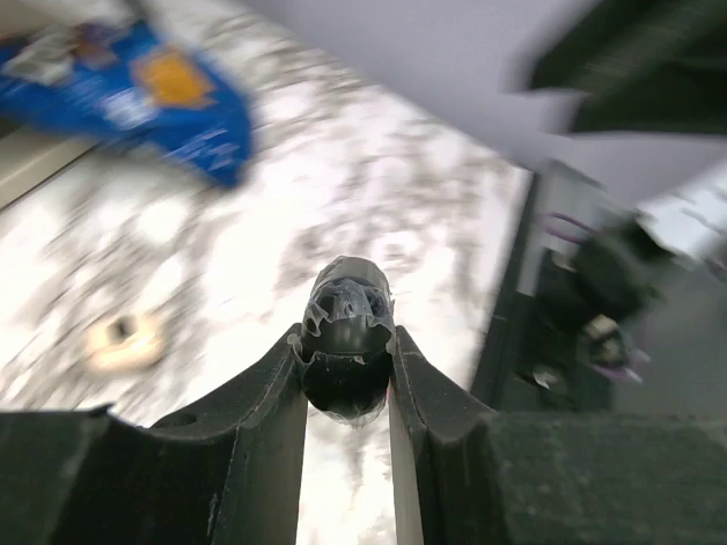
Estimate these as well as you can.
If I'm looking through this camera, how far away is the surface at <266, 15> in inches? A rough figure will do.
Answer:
Roughly 28 inches.
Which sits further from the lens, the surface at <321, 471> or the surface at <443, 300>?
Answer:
The surface at <443, 300> is further away.
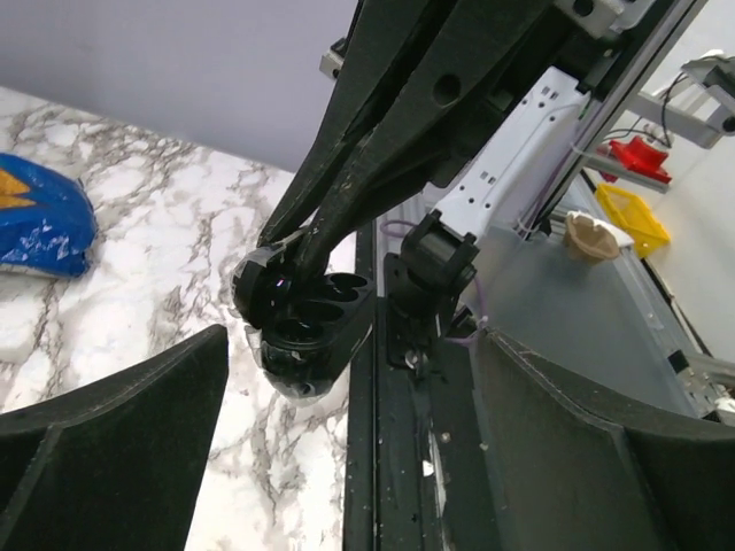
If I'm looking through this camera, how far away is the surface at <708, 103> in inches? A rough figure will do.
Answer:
Roughly 28 inches.
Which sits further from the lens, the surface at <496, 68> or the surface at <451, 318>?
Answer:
The surface at <451, 318> is further away.
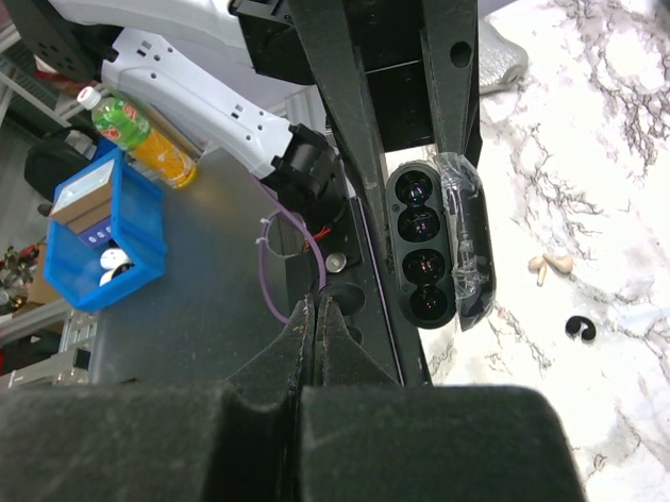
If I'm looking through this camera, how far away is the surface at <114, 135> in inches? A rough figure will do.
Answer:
Roughly 26 inches.
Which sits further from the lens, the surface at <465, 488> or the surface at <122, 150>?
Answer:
The surface at <122, 150> is further away.
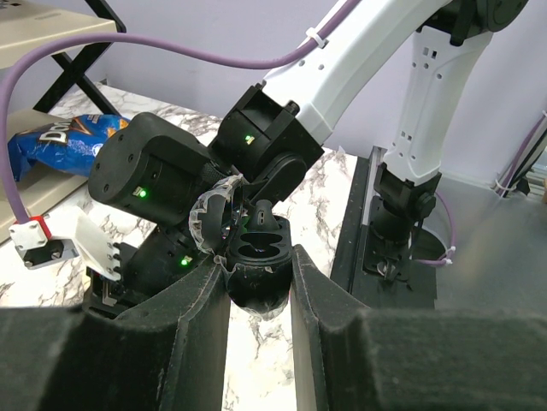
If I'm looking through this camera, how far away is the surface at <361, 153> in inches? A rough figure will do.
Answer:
Roughly 33 inches.
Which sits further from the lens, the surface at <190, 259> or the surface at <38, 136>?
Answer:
The surface at <38, 136> is further away.
